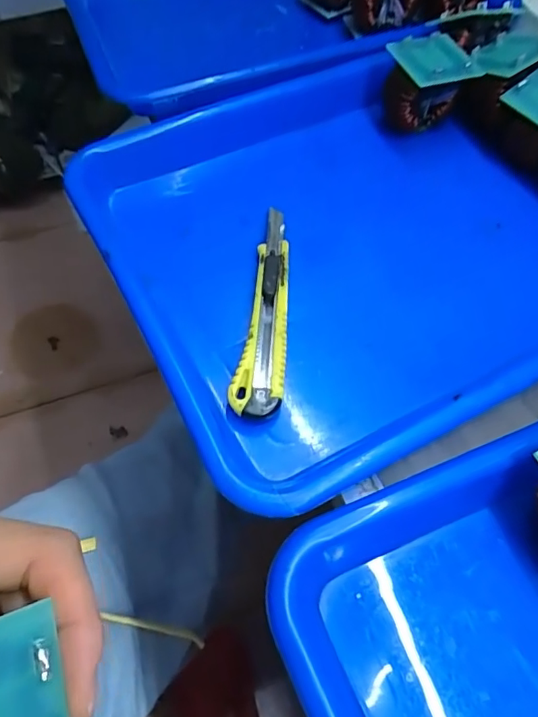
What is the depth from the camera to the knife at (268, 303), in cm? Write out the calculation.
Edge pixels: (280, 212), (237, 415)
True size parallel to the image plane ≈ 11.1 cm
Apparent size = √((280 - 237)² + (415 - 212)²) = 208 px
Focal length ≈ 520 px
Distance from the camera = focal length × true size / apparent size = 520 × 11.1 / 208 = 27.8 cm
